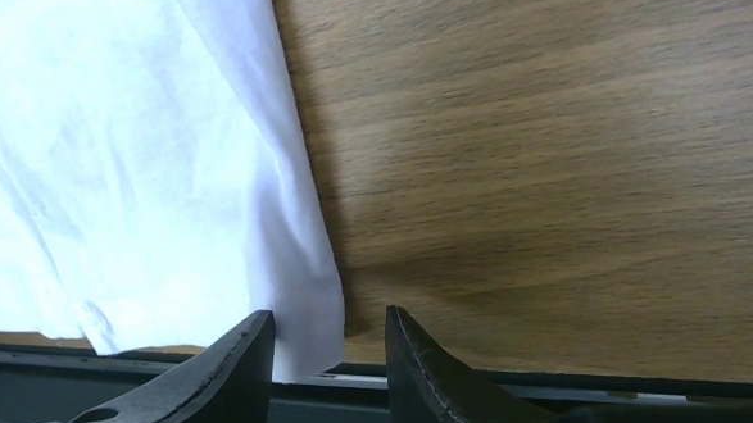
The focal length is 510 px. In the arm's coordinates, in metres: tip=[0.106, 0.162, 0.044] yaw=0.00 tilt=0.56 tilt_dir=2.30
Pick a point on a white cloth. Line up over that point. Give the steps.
White cloth: pixel (126, 201)
Going straight down, the gripper lands at: (359, 282)
Offset right in the picture ≈ -0.085 m
Offset up in the picture ≈ 0.022 m
Picture right, in the arm's axes = (cos(yaw), sin(yaw)) = (cos(0.00), sin(0.00)) = (1.000, 0.000)
Picture up, in the arm's axes = (-sin(yaw), cos(yaw)) = (0.000, 1.000)
Move = offset right · picture right + offset up · picture up = -0.085 · (1.000, 0.000) + 0.022 · (0.000, 1.000) = (-0.085, 0.022) m
New position = tip + move = (0.106, 0.162) + (-0.085, 0.022) = (0.021, 0.184) m
Distance to move = √((-0.085)² + 0.022²) = 0.088 m
Already lined up (within 0.02 m)? 0.088 ≥ 0.02, so no
